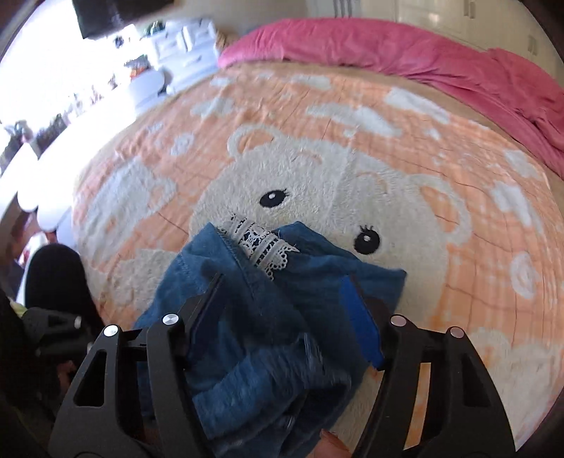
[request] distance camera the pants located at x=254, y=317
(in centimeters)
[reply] 12.9 centimeters, roughly.
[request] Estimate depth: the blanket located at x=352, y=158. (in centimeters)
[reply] The camera is 26.8 centimeters from the blanket located at x=352, y=158.
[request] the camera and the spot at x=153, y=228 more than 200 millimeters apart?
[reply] Yep.
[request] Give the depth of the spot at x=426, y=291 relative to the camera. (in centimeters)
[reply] Looks like 15.9 centimeters.
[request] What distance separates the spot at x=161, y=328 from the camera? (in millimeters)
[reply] Maybe 64 millimeters.
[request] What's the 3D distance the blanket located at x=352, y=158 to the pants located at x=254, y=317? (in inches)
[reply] Around 9.1 inches.
